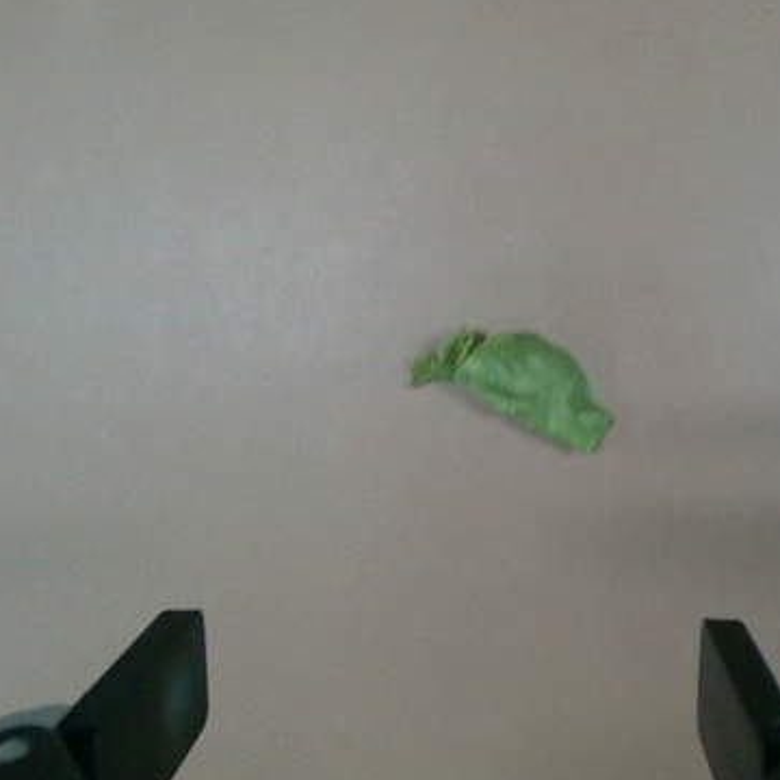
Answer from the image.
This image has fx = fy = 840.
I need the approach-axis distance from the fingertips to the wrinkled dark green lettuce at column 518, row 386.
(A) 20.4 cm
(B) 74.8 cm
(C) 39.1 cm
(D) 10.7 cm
C
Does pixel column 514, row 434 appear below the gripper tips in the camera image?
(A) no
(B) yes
A
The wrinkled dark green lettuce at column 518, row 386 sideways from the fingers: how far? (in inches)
Right: 0.7 in
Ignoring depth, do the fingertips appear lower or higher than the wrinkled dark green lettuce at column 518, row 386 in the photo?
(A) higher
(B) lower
B
